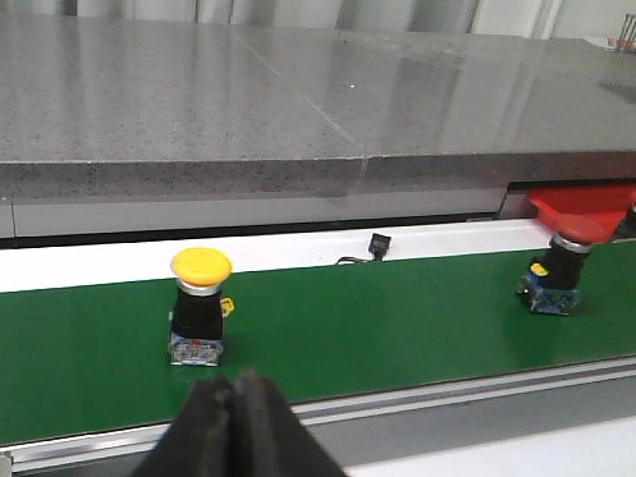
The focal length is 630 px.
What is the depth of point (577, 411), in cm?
54.0
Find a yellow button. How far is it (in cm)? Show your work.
Pixel: (202, 266)
Endpoints: (172, 267), (230, 267)
Size in pixels = 230 - 172 = 58 px
Real size ≈ 3.8 cm
Distance = focal length · real size / size in pixels = 630 · 3.8 / 58 = 41.3 cm
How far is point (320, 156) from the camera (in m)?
0.685
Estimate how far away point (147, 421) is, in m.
0.377
